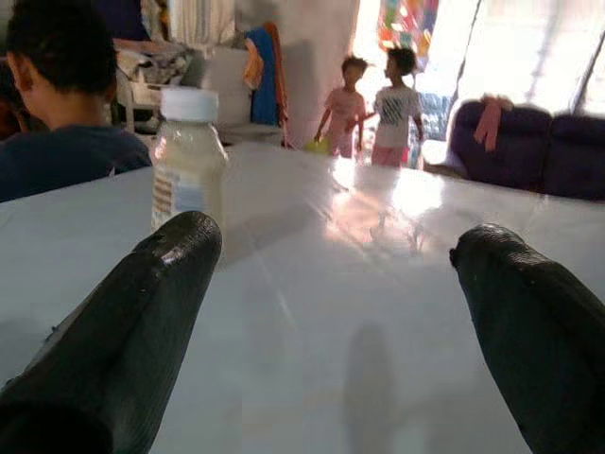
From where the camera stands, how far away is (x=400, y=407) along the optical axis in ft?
0.689

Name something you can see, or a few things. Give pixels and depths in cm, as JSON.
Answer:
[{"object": "bottle", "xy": [187, 150], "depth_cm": 27.1}]

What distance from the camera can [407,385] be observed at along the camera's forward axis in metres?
0.225

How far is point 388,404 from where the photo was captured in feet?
0.691

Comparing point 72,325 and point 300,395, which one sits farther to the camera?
point 300,395

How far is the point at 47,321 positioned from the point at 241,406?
146mm

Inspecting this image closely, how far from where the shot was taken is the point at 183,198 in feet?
0.913

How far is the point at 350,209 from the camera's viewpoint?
52.4 centimetres

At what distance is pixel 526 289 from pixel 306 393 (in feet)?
0.546

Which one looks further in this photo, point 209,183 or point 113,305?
point 209,183

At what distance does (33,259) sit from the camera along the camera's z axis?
316 millimetres

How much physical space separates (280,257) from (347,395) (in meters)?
0.173

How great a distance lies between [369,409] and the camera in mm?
207

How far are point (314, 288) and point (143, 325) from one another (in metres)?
0.264

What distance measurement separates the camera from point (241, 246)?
1.250 feet

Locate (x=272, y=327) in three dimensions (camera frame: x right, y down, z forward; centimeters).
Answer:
(-2.1, 7.2, 26.5)

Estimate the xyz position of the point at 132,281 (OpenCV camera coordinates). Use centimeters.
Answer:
(-3.0, 1.0, 6.7)

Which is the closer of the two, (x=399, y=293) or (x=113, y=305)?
(x=113, y=305)
